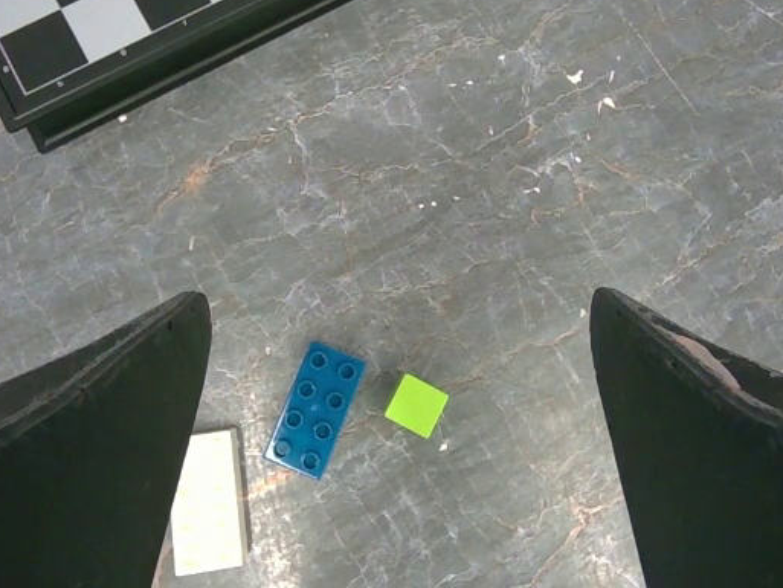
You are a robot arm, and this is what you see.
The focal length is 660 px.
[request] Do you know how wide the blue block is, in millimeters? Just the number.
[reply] 31
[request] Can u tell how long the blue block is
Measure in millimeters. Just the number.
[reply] 62
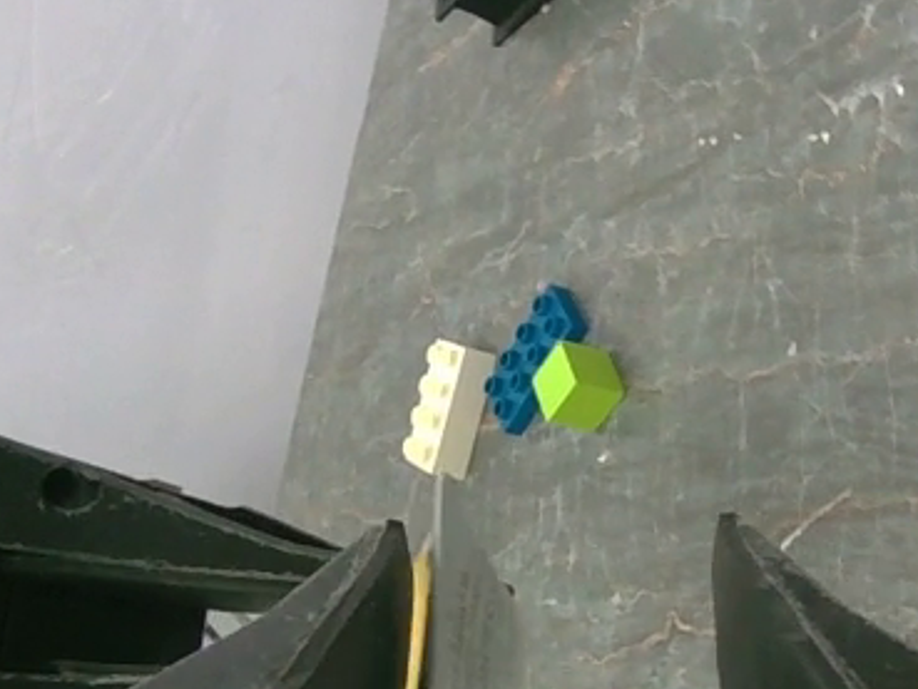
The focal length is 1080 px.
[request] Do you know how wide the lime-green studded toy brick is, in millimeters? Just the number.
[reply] 35
